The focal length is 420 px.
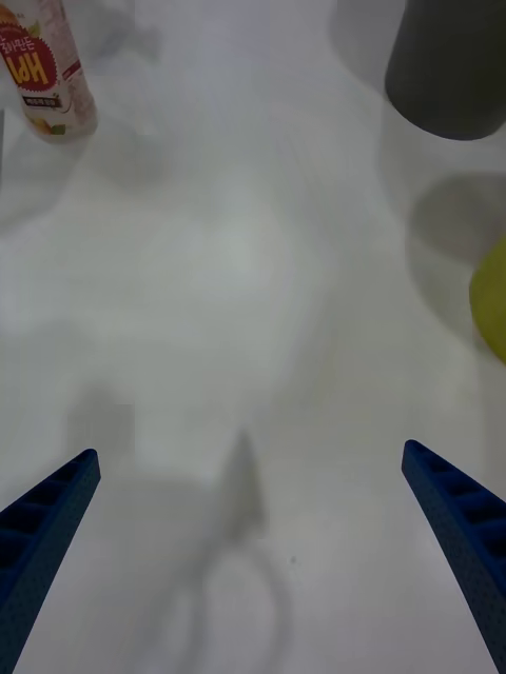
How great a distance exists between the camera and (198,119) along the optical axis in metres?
0.45

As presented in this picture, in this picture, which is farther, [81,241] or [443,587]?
[81,241]

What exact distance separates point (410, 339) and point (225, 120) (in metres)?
0.31

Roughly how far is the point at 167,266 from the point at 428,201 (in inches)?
11.52

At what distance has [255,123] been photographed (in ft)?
1.52

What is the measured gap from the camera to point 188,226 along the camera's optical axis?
1.290 feet

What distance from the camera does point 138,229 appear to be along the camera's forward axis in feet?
1.26

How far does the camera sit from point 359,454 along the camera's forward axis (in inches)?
12.96

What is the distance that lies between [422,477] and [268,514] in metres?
0.19

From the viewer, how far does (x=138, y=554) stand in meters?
0.28

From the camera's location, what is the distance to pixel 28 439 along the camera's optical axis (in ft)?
0.99

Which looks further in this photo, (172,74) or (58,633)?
(172,74)

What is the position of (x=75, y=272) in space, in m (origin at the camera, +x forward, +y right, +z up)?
(0.357, -0.150, 0.059)

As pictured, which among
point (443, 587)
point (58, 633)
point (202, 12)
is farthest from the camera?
point (202, 12)

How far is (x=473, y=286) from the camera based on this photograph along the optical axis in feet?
1.30

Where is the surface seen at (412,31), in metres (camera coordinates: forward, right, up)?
(0.439, 0.176, 0.333)

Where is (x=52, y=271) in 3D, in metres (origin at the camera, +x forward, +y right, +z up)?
(0.355, -0.169, 0.060)

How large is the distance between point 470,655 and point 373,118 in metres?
0.53

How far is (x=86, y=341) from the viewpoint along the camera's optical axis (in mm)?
334

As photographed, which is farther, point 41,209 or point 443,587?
point 41,209

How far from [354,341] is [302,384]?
6.5cm

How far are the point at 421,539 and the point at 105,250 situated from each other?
0.35 metres

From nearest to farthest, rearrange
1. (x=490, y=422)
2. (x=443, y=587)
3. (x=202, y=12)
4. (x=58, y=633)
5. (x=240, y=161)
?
(x=58, y=633) → (x=443, y=587) → (x=490, y=422) → (x=240, y=161) → (x=202, y=12)
